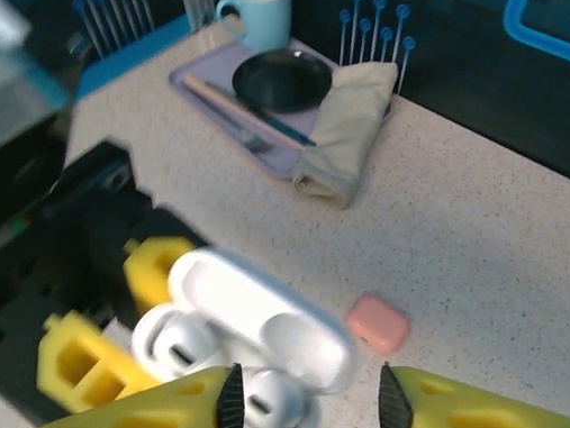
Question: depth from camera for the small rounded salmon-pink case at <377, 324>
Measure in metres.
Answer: About 0.429 meters.

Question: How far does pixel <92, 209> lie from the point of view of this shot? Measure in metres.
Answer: About 0.147 meters.

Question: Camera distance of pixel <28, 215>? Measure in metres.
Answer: About 0.141 meters.

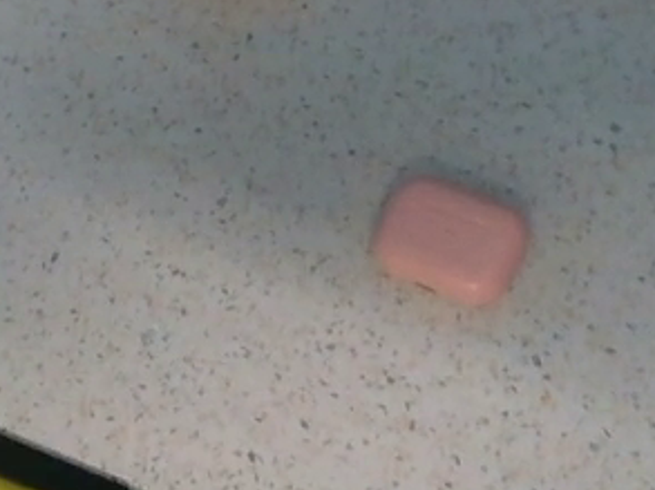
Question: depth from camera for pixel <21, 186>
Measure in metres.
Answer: About 0.425 meters.

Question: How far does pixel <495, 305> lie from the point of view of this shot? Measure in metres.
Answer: About 0.380 meters.

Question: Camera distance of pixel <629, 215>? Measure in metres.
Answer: About 0.386 meters.

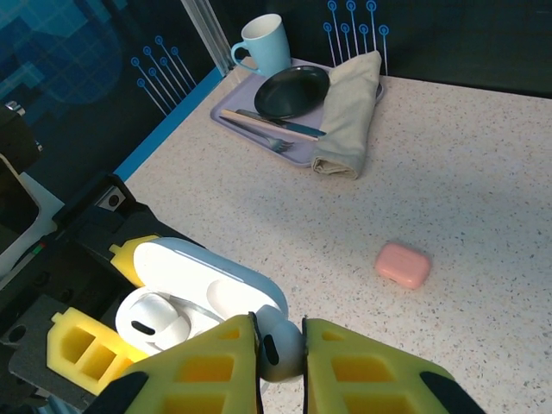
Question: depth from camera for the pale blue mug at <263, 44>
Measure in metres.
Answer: About 0.645 meters.

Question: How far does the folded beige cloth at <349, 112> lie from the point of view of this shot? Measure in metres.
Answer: About 0.551 meters.

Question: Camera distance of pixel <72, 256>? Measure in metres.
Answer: About 0.143 meters.

